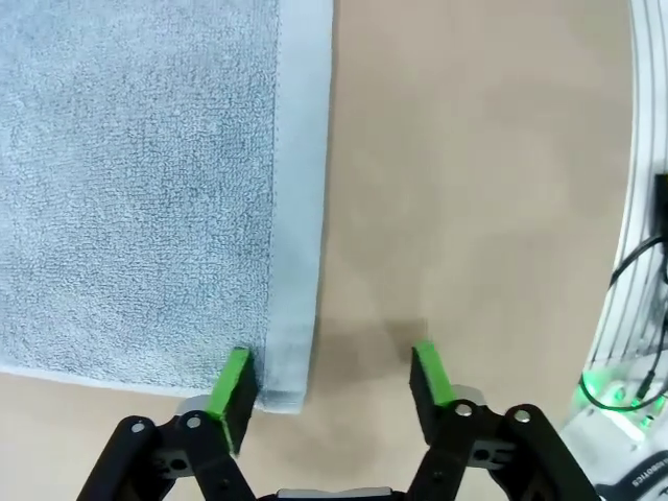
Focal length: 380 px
Operator: Depth reading at the point at (343, 26)? Measure in inches.
Robot: 4.5 inches
Operator: Depth reading at the point at (98, 116)? Measure in inches.
Robot: 4.5 inches
Operator: Depth reading at the point at (414, 136)? Measure in inches.
Robot: 5.0 inches
Operator: Depth reading at the point at (157, 243)? Measure in inches.
Robot: 5.2 inches
Operator: Depth reading at the point at (225, 215)? Measure in inches.
Robot: 5.2 inches
Operator: Depth reading at the point at (40, 426)? Measure in inches.
Robot: 6.1 inches
Operator: So how far away from us is the point at (557, 337) in this picture? Measure in inches.
Robot: 6.4 inches
Operator: Can you estimate how far the point at (40, 426) is from the point at (225, 215)? Measure in inches.
Robot: 6.8 inches
